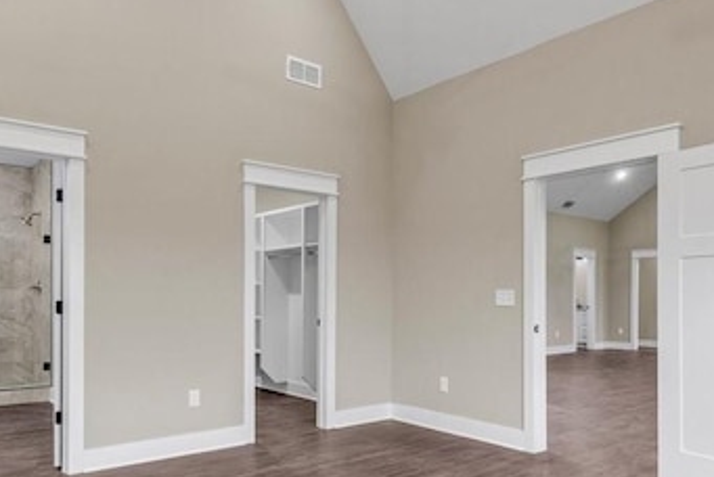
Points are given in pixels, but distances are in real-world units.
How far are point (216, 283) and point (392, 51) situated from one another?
257 cm

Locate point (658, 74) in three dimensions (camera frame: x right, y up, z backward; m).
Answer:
(1.87, 0.99, -3.88)

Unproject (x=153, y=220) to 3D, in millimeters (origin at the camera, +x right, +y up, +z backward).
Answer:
(-1411, 103, -4203)

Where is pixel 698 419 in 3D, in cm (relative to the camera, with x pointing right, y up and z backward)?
(196, -105, -337)

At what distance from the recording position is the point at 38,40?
387 centimetres

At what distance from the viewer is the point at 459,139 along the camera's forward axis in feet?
16.9

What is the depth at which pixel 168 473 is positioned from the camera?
373 cm

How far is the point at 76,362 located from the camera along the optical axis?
12.4ft

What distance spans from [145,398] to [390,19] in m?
3.60

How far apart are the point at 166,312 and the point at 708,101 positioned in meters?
3.68

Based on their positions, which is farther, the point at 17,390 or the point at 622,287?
the point at 622,287

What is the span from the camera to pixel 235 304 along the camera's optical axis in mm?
4548

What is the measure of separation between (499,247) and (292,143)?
1864mm

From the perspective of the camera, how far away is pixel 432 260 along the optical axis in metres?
5.27

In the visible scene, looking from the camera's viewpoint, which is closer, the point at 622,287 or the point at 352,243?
the point at 352,243

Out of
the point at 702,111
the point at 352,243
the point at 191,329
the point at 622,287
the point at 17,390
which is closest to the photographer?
the point at 702,111

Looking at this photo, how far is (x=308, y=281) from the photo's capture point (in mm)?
6369

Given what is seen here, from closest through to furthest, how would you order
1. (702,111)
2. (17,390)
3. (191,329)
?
(702,111) → (191,329) → (17,390)

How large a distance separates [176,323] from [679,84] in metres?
3.60

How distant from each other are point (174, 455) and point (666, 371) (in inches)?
129

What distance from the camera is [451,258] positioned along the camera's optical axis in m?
5.11

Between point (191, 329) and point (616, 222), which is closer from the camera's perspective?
point (191, 329)

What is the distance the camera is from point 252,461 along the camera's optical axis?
4.02m
